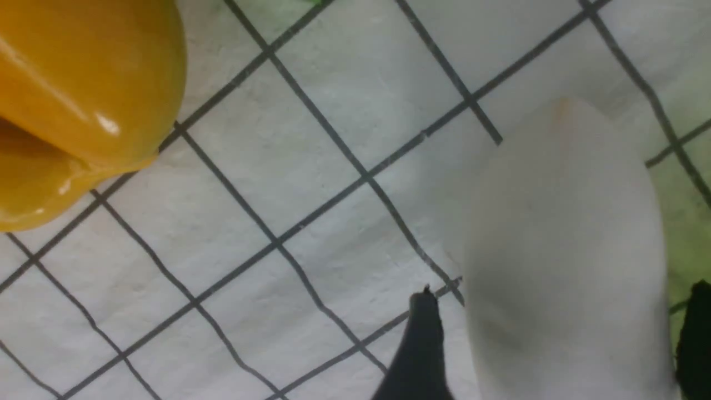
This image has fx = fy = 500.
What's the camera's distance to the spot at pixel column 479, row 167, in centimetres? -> 16 centimetres
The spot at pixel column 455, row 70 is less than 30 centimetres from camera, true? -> Yes
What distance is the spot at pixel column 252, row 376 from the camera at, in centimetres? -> 19 centimetres
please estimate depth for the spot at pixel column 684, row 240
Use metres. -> 0.15 metres
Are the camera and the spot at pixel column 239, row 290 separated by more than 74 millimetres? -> Yes
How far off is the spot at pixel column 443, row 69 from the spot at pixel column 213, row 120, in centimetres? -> 8 centimetres
